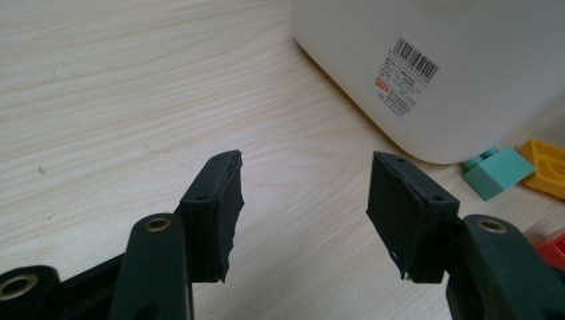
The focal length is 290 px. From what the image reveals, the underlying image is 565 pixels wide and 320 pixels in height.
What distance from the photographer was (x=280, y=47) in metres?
0.229

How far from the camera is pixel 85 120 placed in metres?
0.169

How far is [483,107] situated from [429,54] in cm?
3.4

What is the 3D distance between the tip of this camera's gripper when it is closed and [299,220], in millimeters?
42

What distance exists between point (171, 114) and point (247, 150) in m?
0.054

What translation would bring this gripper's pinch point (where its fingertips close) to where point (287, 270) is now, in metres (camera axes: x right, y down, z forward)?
(-0.007, 0.044, 0.021)

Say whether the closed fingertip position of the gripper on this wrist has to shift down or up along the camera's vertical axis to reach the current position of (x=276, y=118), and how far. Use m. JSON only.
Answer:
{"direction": "up", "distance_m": 0.035}

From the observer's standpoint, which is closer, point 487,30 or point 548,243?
point 487,30

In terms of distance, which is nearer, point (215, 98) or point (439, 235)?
point (439, 235)

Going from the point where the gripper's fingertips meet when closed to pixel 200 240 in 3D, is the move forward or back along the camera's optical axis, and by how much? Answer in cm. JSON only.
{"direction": "back", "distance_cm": 4.4}

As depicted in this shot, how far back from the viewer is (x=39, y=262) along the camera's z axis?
0.409 ft

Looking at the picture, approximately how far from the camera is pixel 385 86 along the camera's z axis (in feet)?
0.515

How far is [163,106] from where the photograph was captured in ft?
0.597

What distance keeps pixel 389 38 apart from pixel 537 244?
0.449 ft

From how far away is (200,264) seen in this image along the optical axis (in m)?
0.068

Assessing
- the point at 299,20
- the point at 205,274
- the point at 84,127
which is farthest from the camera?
the point at 299,20

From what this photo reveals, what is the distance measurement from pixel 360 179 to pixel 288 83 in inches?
3.42

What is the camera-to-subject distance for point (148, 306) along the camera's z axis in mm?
44

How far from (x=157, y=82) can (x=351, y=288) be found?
0.562ft

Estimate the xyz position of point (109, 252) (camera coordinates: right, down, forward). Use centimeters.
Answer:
(-7.8, 4.2, 13.0)

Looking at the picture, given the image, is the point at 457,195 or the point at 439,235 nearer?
the point at 439,235

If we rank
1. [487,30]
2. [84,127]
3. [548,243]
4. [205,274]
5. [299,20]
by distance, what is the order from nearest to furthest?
[205,274] → [487,30] → [548,243] → [84,127] → [299,20]

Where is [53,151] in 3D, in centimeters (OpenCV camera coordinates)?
(-12.4, -0.5, 15.6)

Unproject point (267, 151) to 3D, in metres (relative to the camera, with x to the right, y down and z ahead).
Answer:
(-0.009, -0.005, 0.171)

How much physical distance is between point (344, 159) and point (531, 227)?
0.111 meters

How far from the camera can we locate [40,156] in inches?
6.02

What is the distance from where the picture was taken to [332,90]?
208 millimetres
